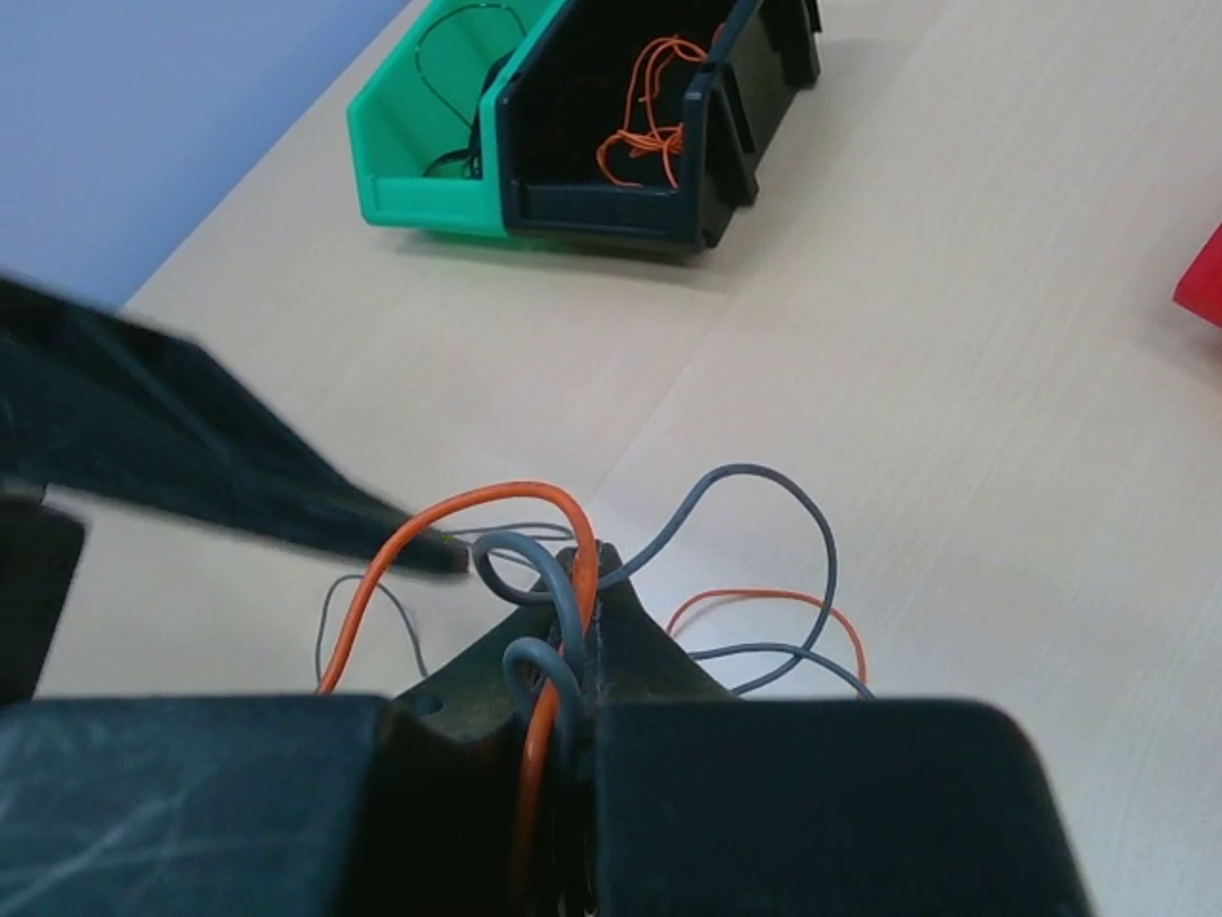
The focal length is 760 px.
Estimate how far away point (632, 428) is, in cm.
34.0
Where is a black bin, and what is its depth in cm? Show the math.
Location: (562, 104)
Edge pixels: (497, 127), (776, 127)
Span in pixels = 776 − 497 = 279 px
Real span ≈ 14.3 cm
Depth = focal length × real span / span in pixels = 760 × 14.3 / 279 = 39.0 cm
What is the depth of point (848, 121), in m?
0.38
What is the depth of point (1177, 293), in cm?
24.2
